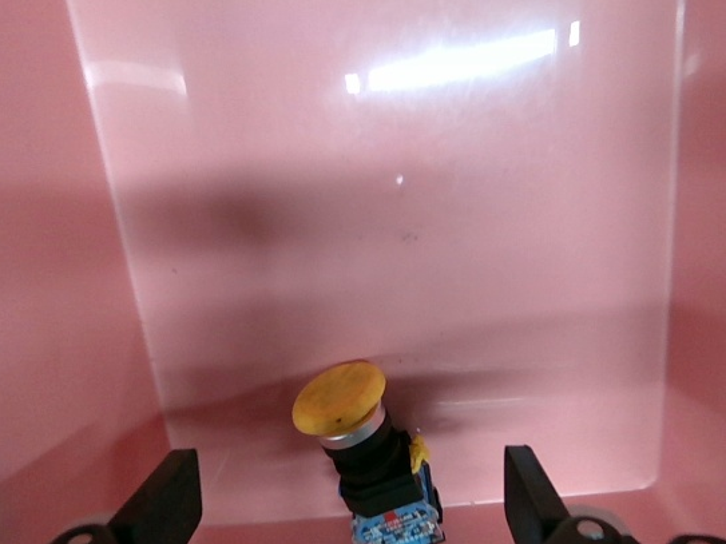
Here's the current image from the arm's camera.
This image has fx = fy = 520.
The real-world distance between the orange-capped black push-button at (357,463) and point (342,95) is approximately 14cm.
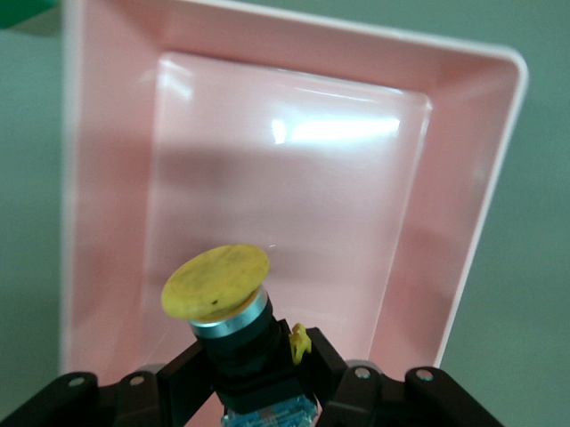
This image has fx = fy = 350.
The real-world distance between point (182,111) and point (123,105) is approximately 5cm.
